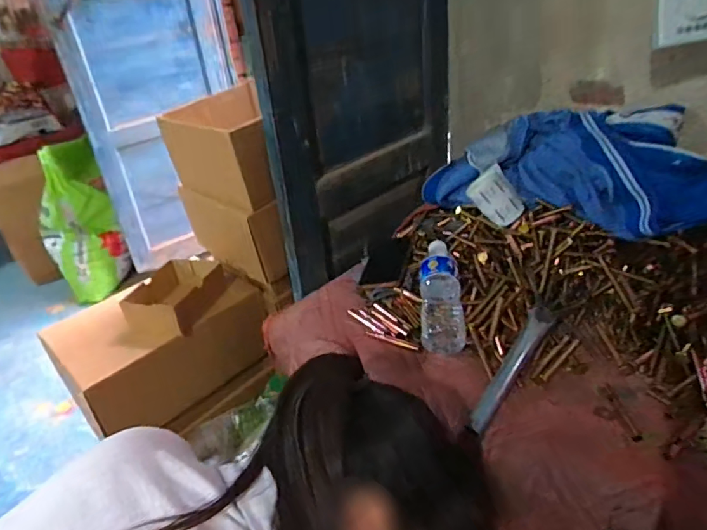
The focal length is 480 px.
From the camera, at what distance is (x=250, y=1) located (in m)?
0.724

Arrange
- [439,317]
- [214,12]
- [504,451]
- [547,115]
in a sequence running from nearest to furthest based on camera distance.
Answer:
[504,451] → [439,317] → [547,115] → [214,12]

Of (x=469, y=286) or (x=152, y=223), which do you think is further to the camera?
(x=152, y=223)

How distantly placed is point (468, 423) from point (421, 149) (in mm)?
687

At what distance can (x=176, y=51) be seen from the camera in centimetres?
151.9

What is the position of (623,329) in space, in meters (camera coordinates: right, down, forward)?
(0.383, 0.092, 0.692)

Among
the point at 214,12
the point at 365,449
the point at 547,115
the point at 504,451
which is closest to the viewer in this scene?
the point at 365,449

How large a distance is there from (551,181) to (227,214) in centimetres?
58.3

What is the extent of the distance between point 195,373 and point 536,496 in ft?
2.275

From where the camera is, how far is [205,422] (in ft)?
3.143

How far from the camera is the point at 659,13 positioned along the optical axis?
2.142 ft

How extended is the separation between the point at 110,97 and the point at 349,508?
147.5cm

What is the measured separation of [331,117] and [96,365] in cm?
63.1

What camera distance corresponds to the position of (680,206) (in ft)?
2.426

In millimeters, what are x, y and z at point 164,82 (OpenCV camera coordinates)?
(-611, -589, 1532)

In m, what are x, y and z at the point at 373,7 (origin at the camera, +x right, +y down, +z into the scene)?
(0.035, -0.468, 0.873)

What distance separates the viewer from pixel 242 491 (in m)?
0.417

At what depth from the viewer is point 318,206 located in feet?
3.049

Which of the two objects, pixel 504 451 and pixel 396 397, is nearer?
pixel 396 397

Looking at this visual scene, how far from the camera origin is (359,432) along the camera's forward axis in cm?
43.3

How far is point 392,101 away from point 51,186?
1201mm

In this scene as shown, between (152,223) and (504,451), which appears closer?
(504,451)

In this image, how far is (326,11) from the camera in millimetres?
813
